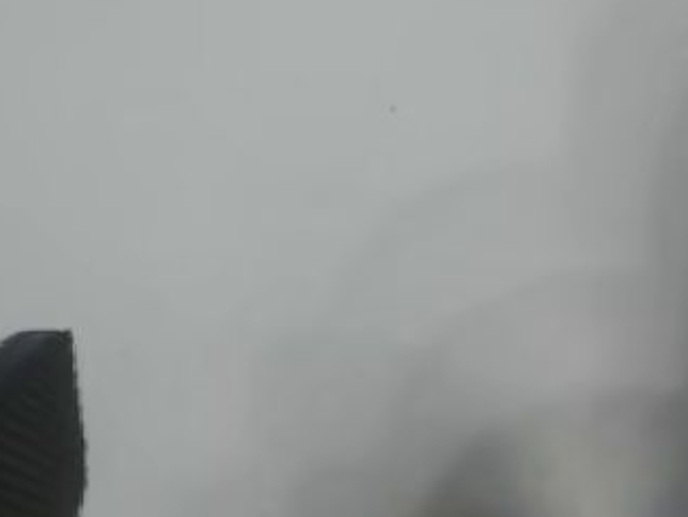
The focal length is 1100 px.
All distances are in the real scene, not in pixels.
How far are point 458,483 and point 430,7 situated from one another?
0.348 feet

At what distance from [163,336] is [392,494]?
0.049 meters

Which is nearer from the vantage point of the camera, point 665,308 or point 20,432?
point 20,432

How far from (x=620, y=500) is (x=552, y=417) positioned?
17 mm

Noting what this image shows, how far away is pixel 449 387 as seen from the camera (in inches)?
7.35

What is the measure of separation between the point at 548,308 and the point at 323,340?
40 millimetres

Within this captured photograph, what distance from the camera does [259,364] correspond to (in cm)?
19.3

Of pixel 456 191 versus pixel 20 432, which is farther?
pixel 456 191

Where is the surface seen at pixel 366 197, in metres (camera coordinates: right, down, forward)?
(0.004, -0.012, 0.208)

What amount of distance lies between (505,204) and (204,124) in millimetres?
62

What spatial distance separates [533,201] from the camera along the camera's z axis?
206mm

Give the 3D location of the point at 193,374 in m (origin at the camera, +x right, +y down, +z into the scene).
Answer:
(-0.025, 0.019, 0.192)

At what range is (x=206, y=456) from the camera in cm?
18.4

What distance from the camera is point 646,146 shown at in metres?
0.213

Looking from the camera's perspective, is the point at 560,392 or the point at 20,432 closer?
the point at 20,432

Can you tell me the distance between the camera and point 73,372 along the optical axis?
0.124m

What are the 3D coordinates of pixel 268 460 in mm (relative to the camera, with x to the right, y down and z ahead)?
(-12, 32, 183)

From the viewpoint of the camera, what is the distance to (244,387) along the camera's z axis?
0.624 feet

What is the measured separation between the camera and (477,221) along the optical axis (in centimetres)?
20.4

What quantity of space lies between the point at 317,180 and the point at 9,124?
0.065 m

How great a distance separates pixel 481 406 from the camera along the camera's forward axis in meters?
0.185
